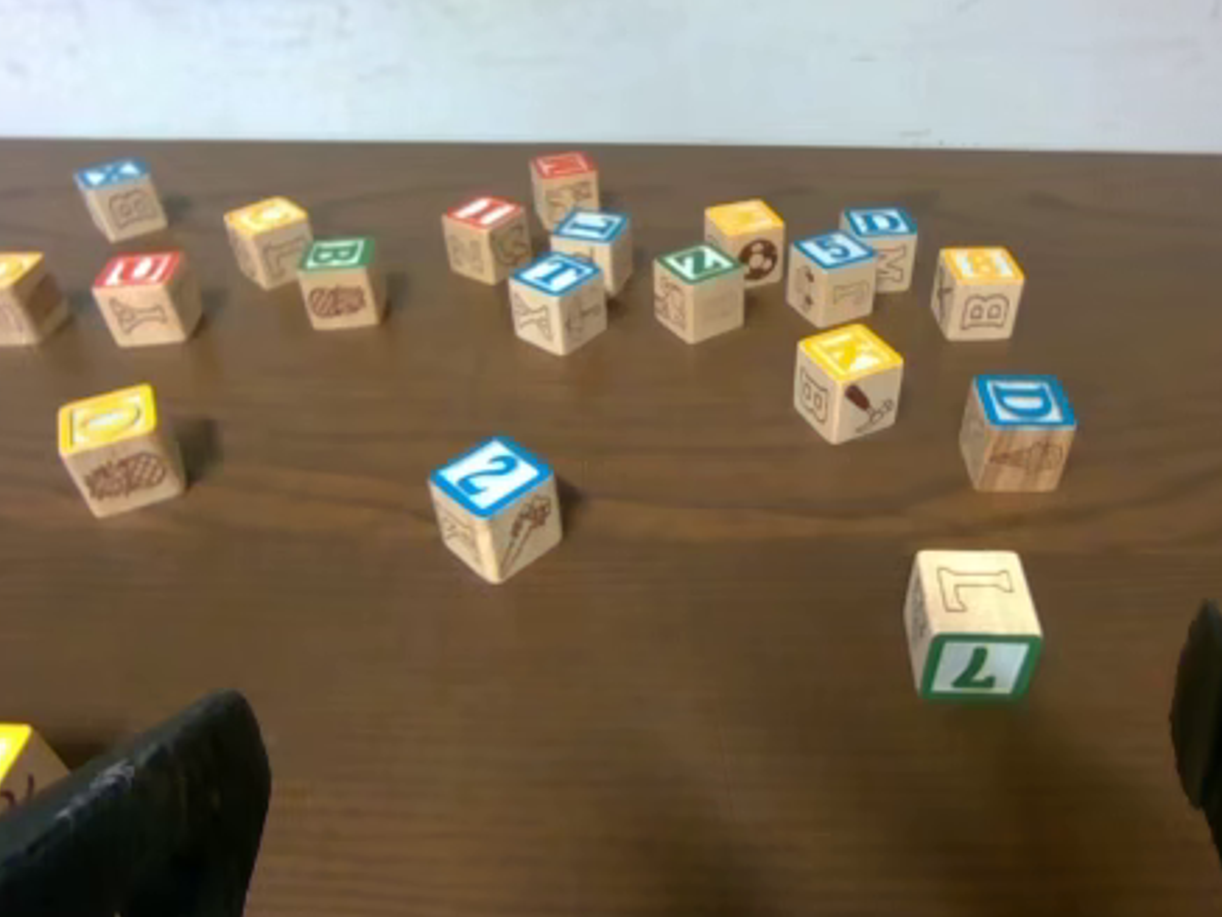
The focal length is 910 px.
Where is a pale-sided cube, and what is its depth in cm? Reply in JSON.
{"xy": [496, 499], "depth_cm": 28.0}
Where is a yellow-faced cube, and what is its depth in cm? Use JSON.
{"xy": [848, 364], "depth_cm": 33.6}
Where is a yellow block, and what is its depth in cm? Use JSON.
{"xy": [110, 417], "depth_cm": 31.1}
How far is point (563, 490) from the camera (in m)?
0.328
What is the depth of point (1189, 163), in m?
0.558
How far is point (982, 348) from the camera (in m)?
0.400
